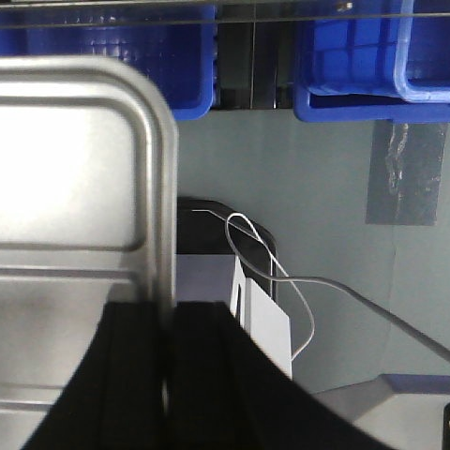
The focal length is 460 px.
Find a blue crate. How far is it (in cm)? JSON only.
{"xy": [401, 58], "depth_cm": 45.5}
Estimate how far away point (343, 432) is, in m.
0.069
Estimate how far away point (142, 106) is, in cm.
10.7
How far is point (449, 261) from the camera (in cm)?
101.3
